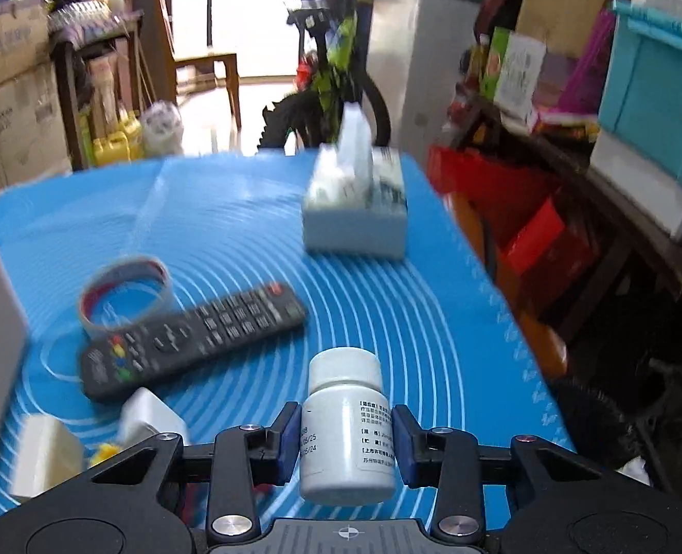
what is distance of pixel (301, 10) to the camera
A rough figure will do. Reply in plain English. 27 inches, roughly.
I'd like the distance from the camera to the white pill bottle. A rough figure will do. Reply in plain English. Looks like 5 inches.
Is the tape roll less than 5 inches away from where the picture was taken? No
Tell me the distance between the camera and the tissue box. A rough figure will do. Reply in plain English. The camera is 13 inches from the tissue box.
